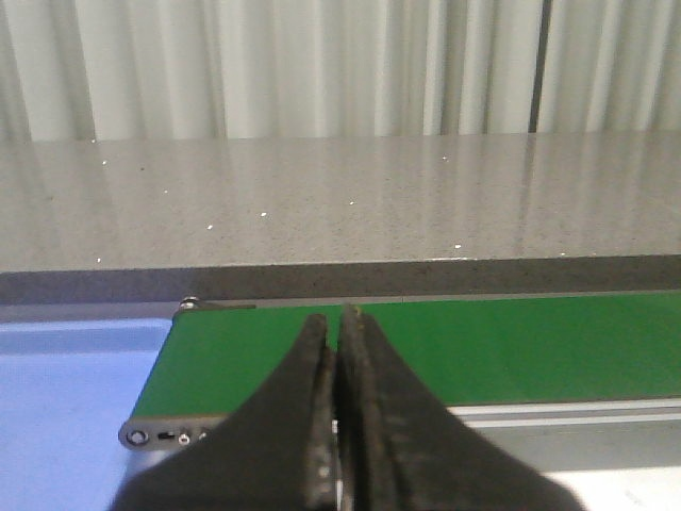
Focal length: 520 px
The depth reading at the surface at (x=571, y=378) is 41.3 cm.
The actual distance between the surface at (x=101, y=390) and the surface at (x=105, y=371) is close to 3.0 cm.
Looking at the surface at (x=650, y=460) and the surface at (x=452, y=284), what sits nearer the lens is the surface at (x=650, y=460).
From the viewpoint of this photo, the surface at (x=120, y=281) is 55.5 cm away.
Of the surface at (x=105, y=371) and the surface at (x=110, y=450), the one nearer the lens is the surface at (x=110, y=450).
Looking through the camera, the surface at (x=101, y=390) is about 51.1 cm away.
